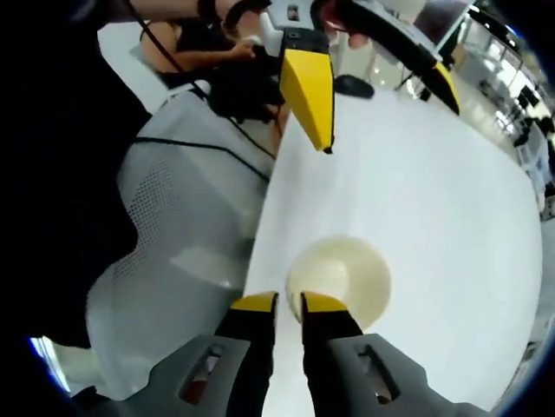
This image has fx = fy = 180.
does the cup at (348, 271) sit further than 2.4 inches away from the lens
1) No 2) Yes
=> 2
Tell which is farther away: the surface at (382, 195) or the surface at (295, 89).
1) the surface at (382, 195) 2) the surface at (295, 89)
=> 1
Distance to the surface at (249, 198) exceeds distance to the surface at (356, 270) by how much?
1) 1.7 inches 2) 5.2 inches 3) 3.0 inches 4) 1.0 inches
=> 2
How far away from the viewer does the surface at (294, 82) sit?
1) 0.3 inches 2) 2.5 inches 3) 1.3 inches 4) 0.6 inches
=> 2
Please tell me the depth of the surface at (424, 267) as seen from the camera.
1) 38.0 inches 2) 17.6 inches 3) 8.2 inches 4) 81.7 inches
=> 3
